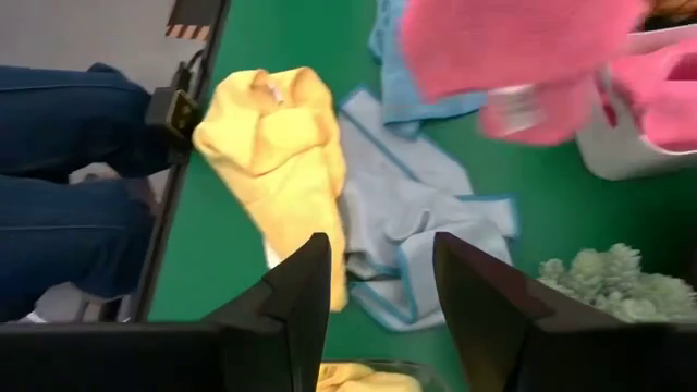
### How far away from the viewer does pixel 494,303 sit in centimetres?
7.0 cm

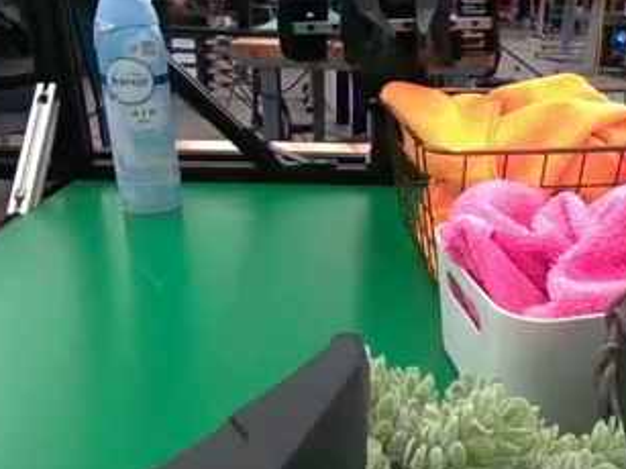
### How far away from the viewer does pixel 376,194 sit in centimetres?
73.9 cm

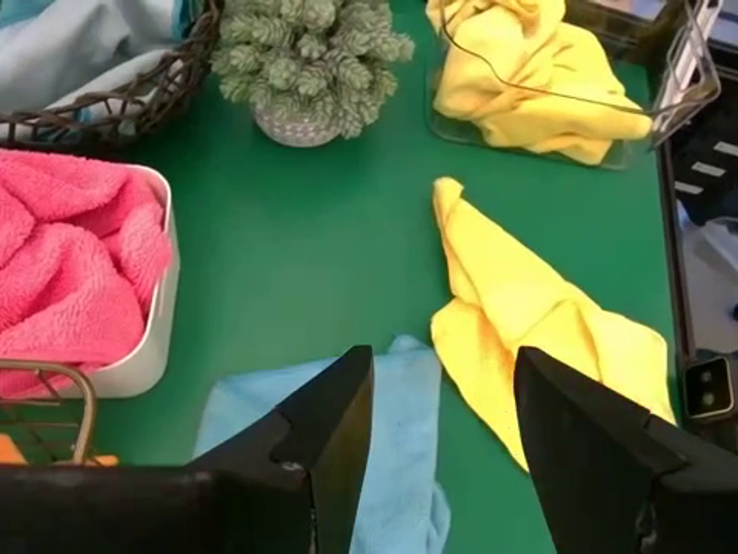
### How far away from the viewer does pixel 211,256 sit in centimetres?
39.2 cm

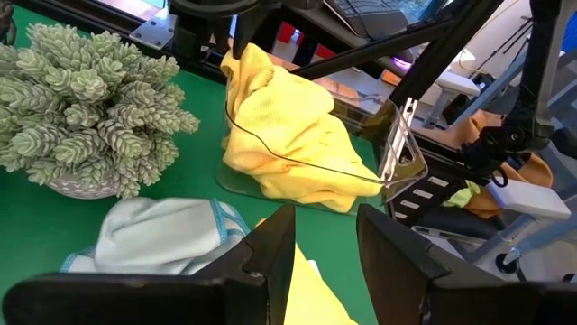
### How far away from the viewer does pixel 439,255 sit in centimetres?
6.7 cm

